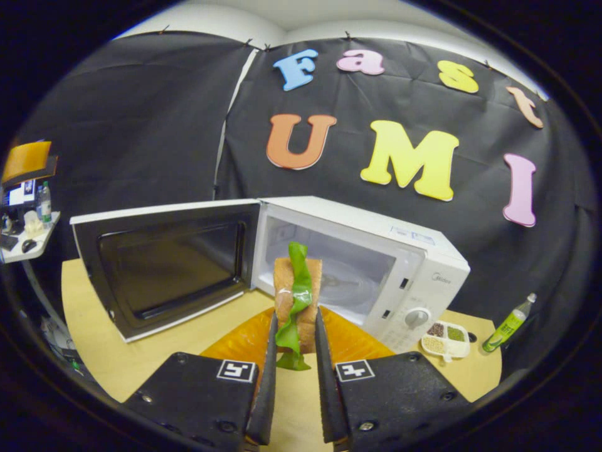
[request] Estimate depth: pixel (282, 90). Report lengths in centimetres. Format: JSON
[reply] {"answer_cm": 75.9}
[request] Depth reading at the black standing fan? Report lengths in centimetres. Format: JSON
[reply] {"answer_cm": null}
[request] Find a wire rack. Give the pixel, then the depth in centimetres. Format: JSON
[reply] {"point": null, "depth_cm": null}
[request] Report the depth value at the sandwich. Report lengths in centimetres. Format: JSON
[reply] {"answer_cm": 12.0}
[request] For this image, determine the depth of pixel (292, 358). Report lengths in centimetres. Format: JSON
[reply] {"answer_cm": 10.6}
[request] Where in the image do you see the open microwave, and how far from the camera (in centimetres)? Format: JSON
[reply] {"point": [425, 263], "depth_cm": 26.2}
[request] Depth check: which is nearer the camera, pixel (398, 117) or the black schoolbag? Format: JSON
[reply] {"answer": null}
